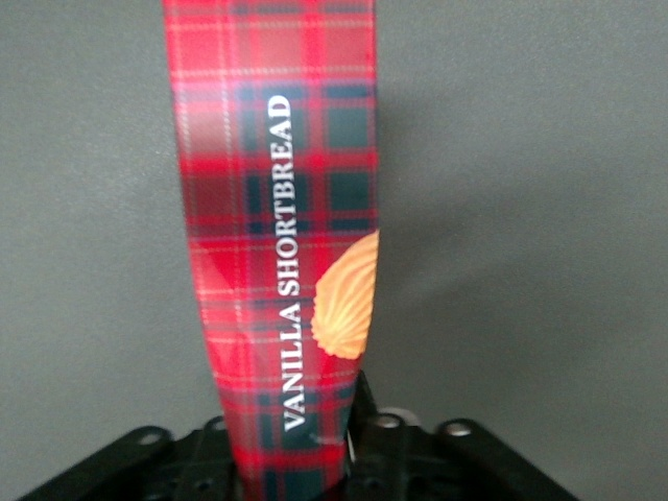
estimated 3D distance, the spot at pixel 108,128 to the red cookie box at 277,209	139 millimeters
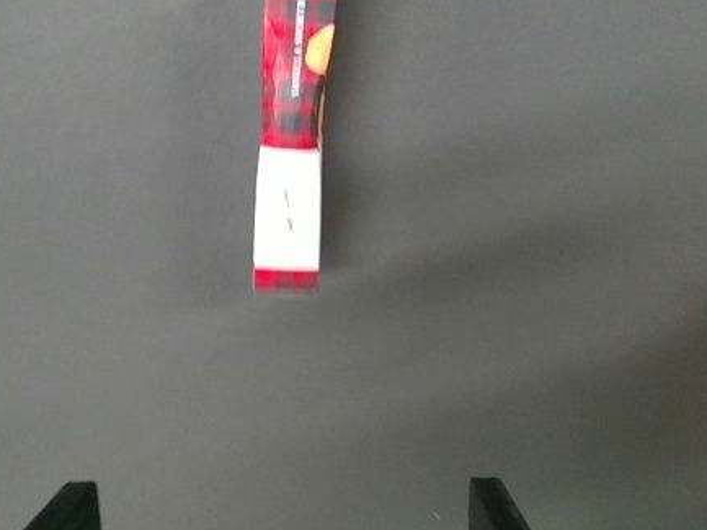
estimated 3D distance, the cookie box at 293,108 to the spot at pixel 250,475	348 millimeters
